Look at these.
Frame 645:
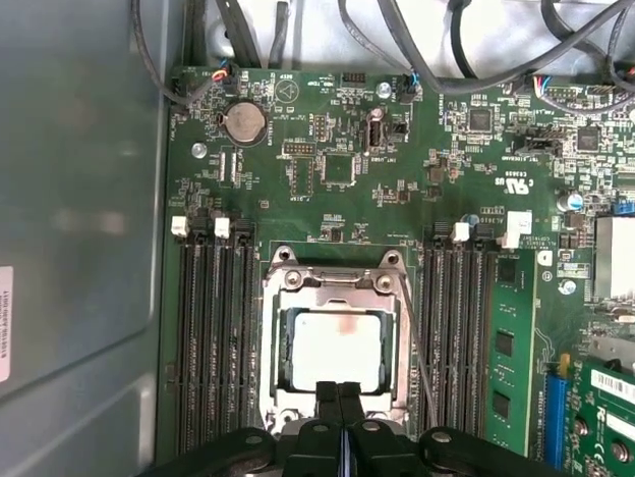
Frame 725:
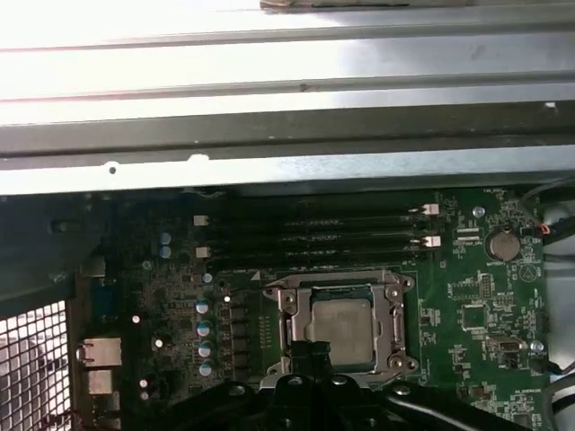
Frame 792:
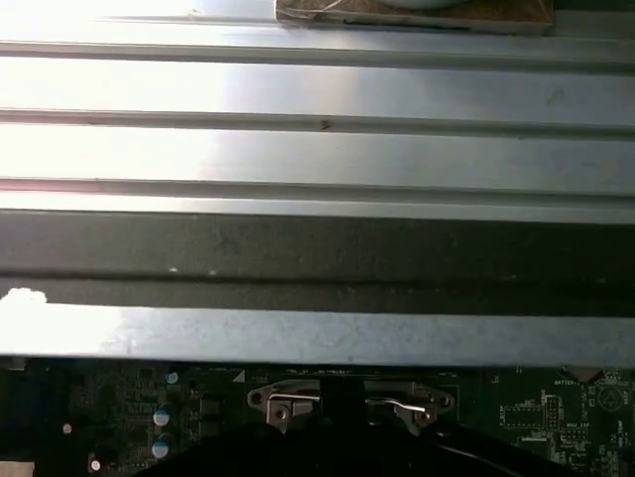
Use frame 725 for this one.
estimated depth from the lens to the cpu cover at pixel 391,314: 9.3 inches
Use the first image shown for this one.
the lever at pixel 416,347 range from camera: 8.1 inches
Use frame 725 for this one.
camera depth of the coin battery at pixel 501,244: 9.4 inches
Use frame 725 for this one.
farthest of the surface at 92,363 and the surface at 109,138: the surface at 92,363
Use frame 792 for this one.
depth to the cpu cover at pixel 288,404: 7.5 inches
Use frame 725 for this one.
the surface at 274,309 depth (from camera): 9.5 inches
